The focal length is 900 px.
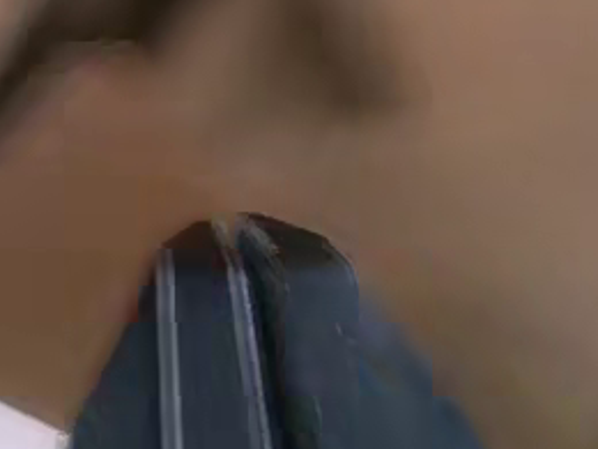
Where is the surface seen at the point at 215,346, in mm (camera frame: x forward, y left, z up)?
(70, 7, -9)

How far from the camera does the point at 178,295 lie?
74 mm

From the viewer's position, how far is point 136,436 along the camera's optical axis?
64 millimetres

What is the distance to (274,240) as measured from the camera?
0.083m

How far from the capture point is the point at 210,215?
0.301 ft

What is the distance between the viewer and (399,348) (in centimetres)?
7.4

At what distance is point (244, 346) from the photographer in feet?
0.232

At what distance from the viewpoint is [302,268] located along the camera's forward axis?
80mm

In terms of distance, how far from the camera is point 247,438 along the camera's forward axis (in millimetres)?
64

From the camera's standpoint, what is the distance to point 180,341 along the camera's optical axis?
7.0 centimetres
